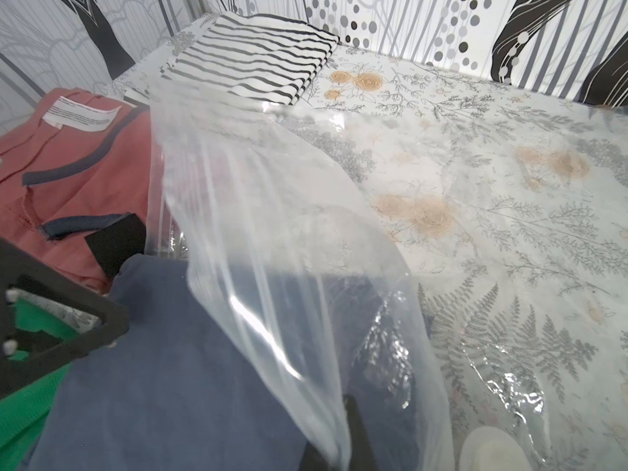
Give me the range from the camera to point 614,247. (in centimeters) I'd say 25 cm.
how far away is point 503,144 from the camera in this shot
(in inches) 13 in from the camera.
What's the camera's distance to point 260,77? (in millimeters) Estimated at 416 mm.
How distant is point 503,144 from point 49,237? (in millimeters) It's about 468 mm.
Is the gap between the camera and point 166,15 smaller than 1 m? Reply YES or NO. YES
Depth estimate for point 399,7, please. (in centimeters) About 42 cm from the camera.
